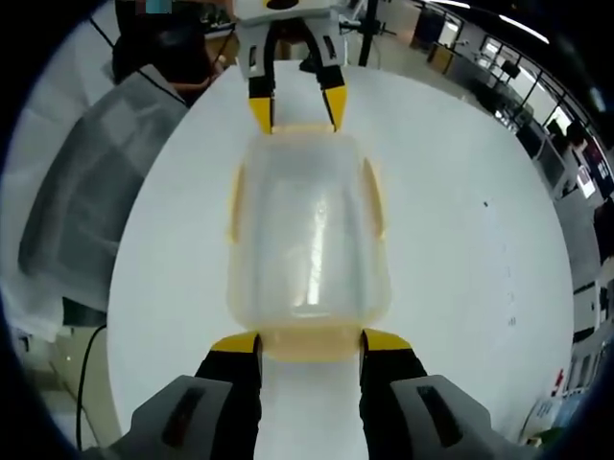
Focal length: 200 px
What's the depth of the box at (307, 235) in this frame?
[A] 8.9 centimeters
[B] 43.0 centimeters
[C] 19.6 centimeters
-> C
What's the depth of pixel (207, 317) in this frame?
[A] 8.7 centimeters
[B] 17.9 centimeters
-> B
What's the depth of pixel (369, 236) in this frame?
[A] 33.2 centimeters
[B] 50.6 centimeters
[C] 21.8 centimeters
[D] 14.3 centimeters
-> C
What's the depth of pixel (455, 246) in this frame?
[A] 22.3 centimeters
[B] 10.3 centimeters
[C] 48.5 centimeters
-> A
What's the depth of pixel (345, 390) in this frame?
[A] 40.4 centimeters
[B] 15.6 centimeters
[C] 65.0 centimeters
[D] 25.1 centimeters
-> B
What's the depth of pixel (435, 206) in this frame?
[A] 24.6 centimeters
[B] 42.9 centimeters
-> A
